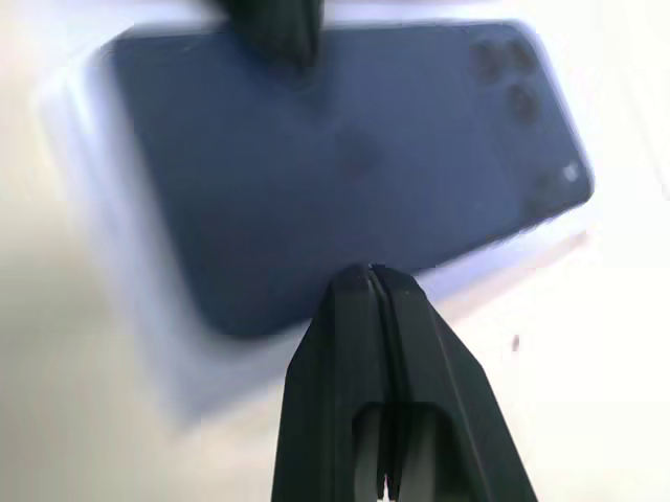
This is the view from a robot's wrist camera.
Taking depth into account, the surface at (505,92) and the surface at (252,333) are 11 centimeters apart.
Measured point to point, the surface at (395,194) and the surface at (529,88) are 7 centimeters apart.
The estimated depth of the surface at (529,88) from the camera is 14 centimeters.
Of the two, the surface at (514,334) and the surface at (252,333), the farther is the surface at (514,334).
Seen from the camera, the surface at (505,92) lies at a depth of 13 centimeters.
